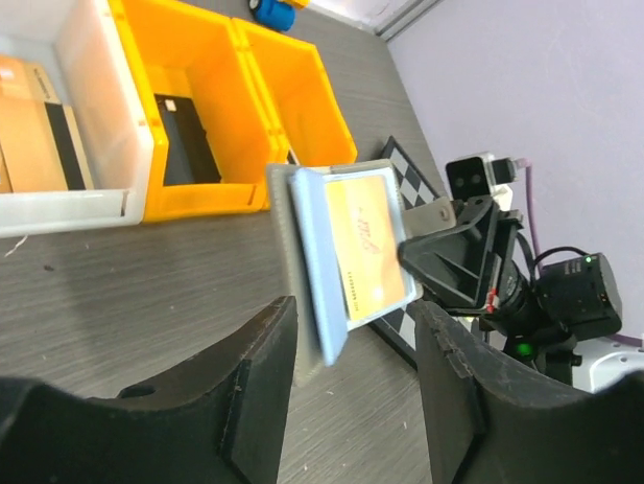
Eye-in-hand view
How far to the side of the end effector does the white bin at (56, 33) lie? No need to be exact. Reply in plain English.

0.23 m left or so.

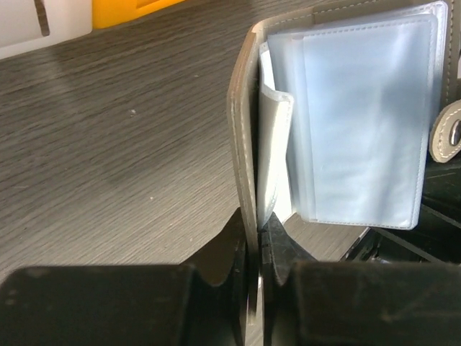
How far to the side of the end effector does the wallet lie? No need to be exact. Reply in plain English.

0.03 m right or so.

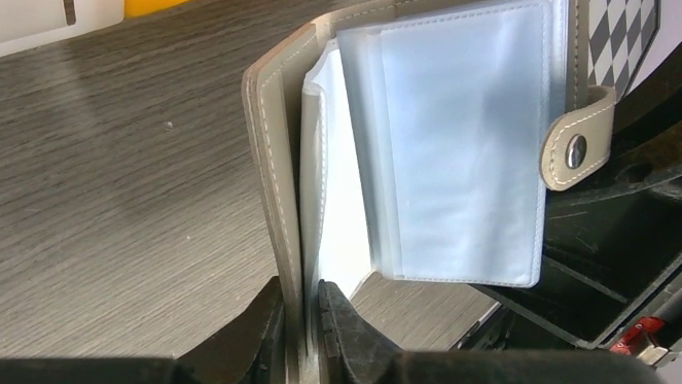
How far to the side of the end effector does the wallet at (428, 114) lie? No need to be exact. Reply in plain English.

0.04 m right or so.

